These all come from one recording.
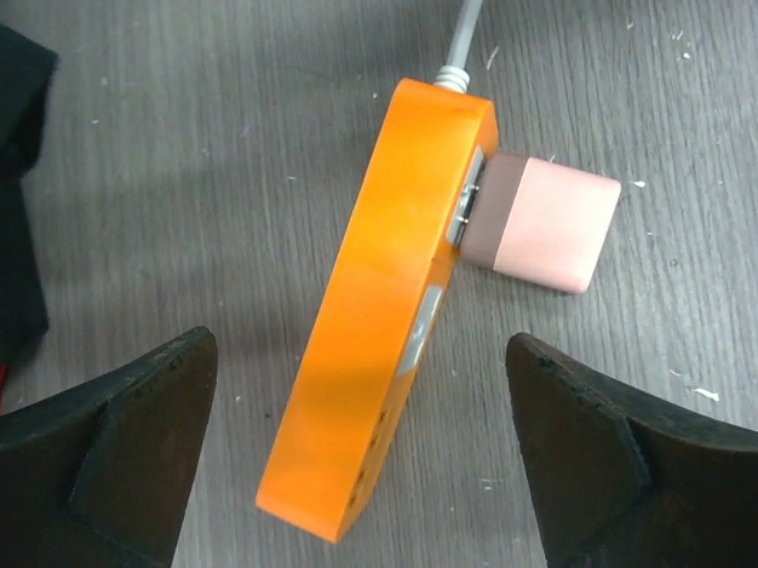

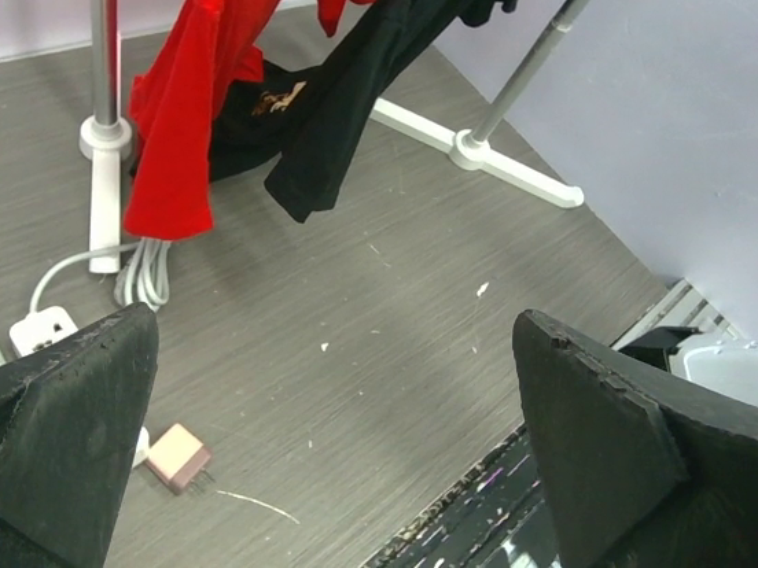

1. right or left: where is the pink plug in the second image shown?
Left.
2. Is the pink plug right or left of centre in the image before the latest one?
Right.
